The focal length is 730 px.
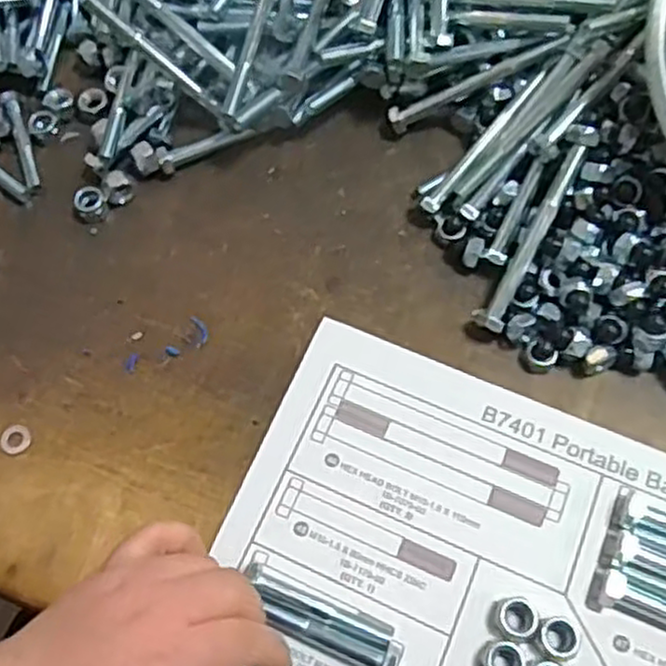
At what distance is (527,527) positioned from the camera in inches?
13.81

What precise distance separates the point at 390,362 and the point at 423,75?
176 millimetres

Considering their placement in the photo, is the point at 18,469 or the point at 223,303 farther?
the point at 223,303

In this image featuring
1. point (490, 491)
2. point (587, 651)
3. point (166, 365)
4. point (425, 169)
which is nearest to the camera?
point (587, 651)

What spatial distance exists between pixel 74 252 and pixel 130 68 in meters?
0.121

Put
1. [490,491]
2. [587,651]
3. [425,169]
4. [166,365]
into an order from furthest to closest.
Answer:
[425,169] → [166,365] → [490,491] → [587,651]

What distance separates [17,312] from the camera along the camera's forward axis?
0.411 m

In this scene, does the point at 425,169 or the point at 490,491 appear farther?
the point at 425,169

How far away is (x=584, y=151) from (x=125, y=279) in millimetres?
258

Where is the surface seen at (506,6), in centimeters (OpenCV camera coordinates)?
(10.0, -19.0, 43.3)

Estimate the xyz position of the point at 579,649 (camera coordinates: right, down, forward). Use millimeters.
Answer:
(109, 140, 326)

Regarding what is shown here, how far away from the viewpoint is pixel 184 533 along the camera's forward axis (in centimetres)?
32.3

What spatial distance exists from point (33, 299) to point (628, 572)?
1.109 ft

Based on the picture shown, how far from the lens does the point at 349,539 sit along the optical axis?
349 mm

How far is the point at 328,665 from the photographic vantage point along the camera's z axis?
0.326m

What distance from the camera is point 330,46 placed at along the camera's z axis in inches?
16.95

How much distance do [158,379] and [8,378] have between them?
0.268 ft

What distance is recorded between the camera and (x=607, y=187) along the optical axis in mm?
388

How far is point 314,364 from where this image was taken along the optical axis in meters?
0.386

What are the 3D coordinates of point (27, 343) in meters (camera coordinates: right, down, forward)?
(-0.170, 0.006, 0.402)

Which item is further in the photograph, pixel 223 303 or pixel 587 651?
pixel 223 303

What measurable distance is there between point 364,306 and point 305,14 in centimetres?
17.9

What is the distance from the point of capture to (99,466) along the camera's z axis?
0.370 metres
